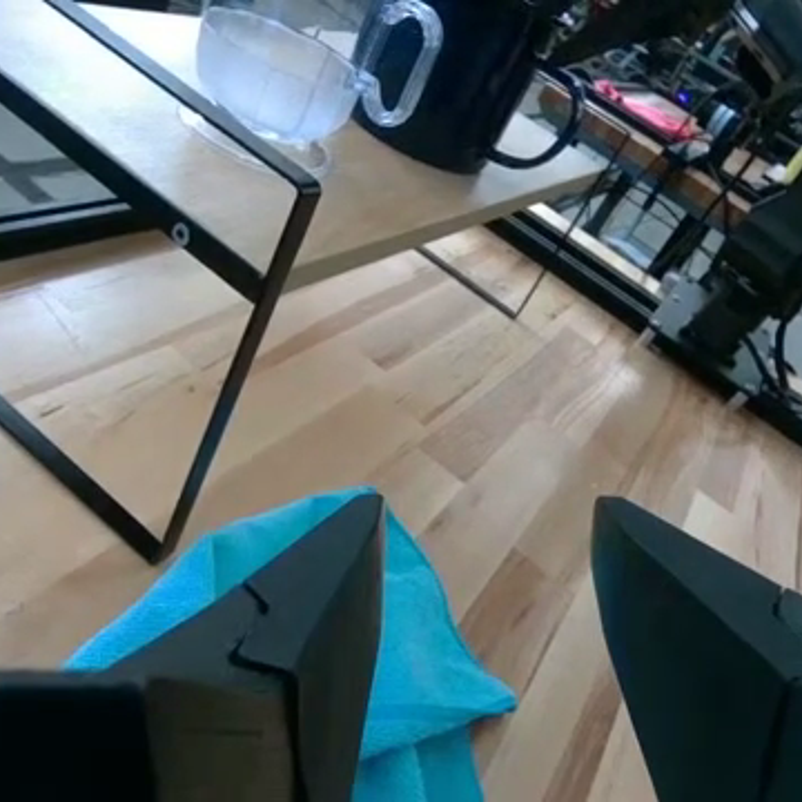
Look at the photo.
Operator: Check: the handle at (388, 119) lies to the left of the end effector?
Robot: yes
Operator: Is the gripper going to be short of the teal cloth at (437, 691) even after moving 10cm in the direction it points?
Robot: yes
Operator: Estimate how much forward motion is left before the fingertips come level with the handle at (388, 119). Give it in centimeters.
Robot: about 21.9cm
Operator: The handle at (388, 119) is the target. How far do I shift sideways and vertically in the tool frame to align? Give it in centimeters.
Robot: left: 3.0cm, then up: 6.6cm
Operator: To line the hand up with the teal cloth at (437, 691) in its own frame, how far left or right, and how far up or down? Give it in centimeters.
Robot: left: 1.0cm, then down: 16.2cm
